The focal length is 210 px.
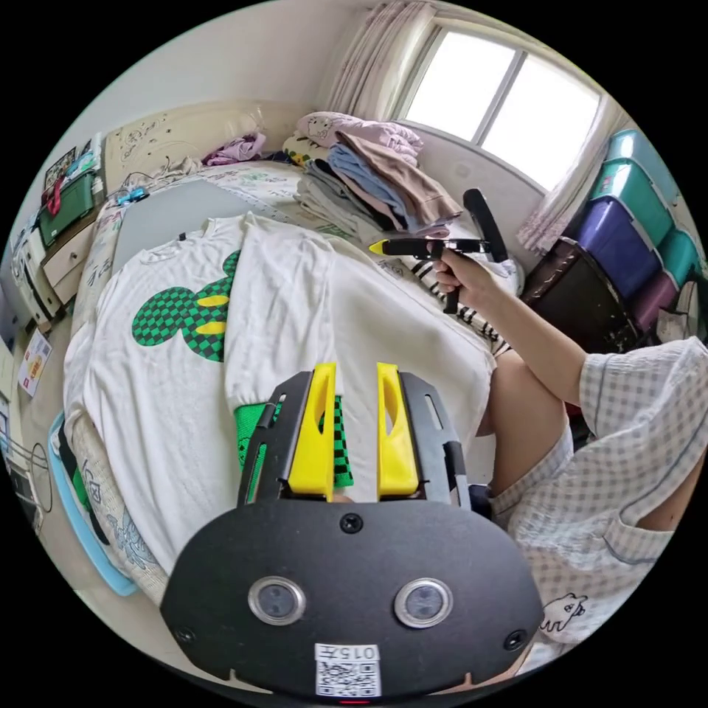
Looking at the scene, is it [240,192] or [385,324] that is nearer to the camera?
[385,324]

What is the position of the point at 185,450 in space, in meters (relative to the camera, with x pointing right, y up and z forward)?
(-0.191, -0.101, 0.171)

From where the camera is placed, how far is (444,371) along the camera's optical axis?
33.5 cm

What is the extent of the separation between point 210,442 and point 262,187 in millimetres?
1024

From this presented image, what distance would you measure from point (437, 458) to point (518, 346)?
340 millimetres

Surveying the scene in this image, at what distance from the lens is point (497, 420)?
395 mm

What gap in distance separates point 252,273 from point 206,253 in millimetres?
158

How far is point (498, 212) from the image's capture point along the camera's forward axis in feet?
3.569

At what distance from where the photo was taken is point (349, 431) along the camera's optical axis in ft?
0.779

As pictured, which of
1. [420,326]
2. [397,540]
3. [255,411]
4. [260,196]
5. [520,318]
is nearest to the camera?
[397,540]

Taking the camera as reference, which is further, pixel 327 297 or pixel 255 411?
pixel 327 297

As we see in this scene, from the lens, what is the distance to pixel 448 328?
0.406 metres

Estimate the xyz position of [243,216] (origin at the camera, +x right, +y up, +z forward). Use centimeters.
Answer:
(-32.5, 41.5, 45.7)

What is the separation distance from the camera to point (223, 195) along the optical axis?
56.7 centimetres

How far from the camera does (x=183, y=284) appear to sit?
29.1cm

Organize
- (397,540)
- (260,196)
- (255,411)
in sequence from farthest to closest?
(260,196) > (255,411) > (397,540)

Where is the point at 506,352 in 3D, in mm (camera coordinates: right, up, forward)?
(376, 21, 436)

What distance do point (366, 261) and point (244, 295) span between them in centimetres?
28.9

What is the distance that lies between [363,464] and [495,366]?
385 mm

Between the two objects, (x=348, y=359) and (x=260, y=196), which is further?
(x=260, y=196)

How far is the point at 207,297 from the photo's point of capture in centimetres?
29.1

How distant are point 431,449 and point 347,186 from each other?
0.726m

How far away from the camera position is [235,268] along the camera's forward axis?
0.342 m
